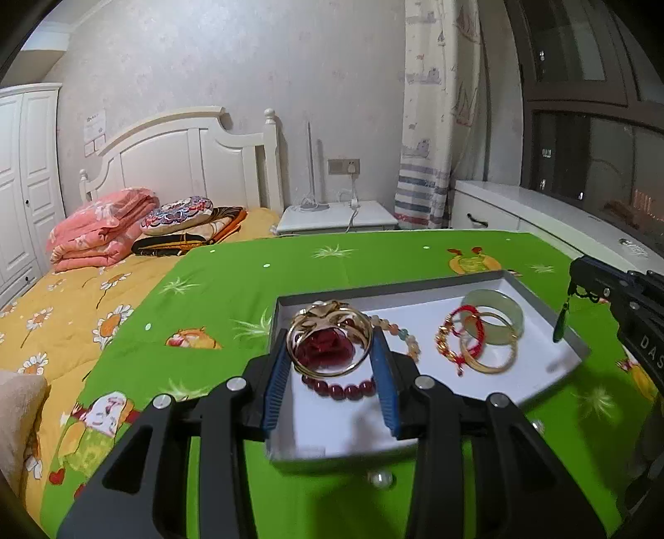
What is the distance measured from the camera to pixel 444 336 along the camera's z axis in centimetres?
22.3

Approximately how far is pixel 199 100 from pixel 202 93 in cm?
4.5

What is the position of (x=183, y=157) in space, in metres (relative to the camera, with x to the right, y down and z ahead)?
(-0.830, -0.652, 1.164)

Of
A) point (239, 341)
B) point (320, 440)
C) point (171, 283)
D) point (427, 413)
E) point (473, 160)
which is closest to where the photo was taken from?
point (427, 413)

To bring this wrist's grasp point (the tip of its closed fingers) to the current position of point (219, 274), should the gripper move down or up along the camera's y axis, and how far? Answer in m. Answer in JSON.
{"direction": "up", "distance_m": 0.033}

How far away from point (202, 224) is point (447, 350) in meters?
1.08

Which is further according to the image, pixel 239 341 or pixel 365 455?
pixel 239 341

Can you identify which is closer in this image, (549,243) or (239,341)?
(239,341)

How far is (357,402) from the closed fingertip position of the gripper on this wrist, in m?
0.08

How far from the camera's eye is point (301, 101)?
1.12m

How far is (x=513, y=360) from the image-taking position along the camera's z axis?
0.618ft

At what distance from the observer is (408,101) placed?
0.95m

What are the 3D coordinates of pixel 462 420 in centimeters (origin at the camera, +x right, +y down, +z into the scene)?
(4.1, 4.5, 6.2)

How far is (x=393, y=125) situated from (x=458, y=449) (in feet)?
4.82

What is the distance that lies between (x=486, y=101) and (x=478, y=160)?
267 millimetres

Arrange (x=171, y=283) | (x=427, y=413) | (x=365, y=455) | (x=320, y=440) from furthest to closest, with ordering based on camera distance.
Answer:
(x=171, y=283)
(x=320, y=440)
(x=365, y=455)
(x=427, y=413)

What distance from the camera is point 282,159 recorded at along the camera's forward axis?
1266 millimetres

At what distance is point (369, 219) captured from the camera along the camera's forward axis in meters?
1.09

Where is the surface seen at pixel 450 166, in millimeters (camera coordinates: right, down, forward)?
(441, -396, 817)

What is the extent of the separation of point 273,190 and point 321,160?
30.4 centimetres

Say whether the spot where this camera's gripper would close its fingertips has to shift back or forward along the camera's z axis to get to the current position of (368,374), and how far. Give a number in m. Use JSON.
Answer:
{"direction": "forward", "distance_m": 0.070}

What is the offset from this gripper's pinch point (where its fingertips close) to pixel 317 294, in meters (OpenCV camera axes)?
(-0.014, -0.013, 0.130)

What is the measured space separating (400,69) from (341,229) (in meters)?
0.99

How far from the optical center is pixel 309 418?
0.17m

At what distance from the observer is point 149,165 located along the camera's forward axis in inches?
45.20

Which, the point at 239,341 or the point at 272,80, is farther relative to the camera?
the point at 272,80

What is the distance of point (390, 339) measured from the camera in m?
0.23
